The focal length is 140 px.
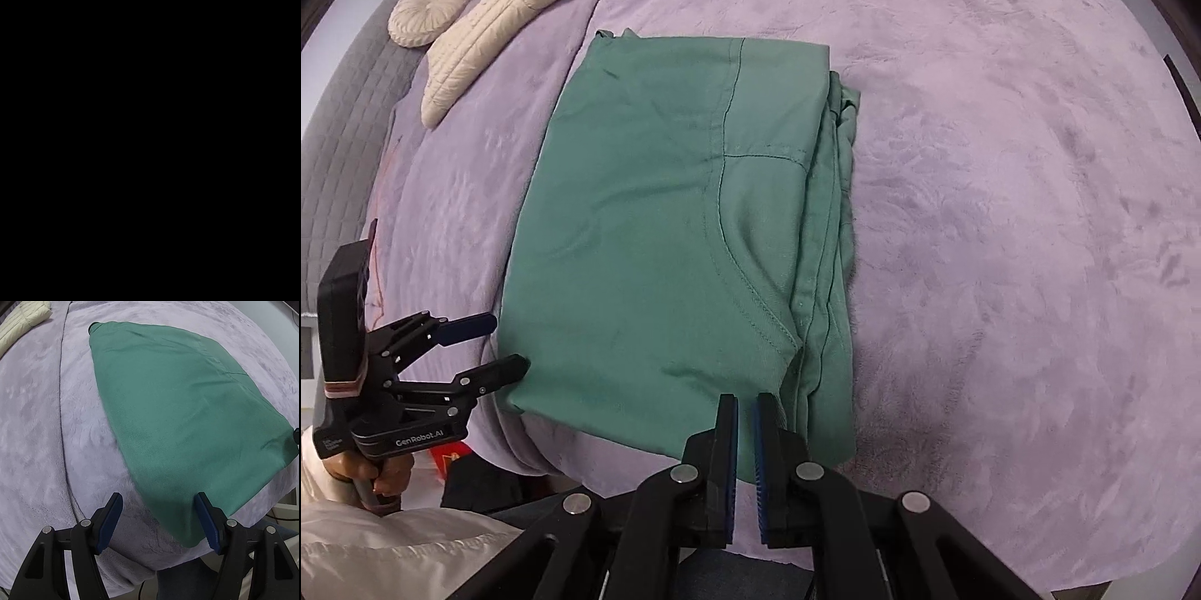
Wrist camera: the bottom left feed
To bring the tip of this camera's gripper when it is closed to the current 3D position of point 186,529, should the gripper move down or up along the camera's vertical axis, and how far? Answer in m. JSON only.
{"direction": "down", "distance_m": 0.037}

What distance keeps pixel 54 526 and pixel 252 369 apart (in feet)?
1.413

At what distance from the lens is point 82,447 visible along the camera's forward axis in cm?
16.0

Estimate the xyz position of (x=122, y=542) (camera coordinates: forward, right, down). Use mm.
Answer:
(152, -36, 118)

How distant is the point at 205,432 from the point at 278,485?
208 mm

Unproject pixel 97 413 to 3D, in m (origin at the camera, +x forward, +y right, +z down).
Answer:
(0.163, -0.064, -0.045)

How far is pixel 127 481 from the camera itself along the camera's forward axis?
160mm

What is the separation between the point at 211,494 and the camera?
0.405 feet

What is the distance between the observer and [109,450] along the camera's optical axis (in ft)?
0.526

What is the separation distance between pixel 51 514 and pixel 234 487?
208mm

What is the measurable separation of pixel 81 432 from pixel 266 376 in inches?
14.84

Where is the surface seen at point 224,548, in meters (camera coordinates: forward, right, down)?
(0.055, 0.040, 0.053)

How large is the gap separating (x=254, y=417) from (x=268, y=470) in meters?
0.068

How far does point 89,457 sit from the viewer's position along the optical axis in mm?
159

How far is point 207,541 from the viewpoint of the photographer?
164 millimetres

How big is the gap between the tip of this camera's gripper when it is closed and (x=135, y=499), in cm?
4.2

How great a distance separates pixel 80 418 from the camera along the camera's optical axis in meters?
0.164

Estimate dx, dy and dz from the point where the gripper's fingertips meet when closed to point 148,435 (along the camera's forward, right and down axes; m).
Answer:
(0.010, -0.009, -0.056)

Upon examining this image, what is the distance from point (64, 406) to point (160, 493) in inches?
6.63

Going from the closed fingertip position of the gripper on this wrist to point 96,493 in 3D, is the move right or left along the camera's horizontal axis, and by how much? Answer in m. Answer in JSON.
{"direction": "left", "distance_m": 0.071}

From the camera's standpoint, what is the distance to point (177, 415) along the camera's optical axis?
0.455 ft

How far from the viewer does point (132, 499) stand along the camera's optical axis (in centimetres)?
15.9
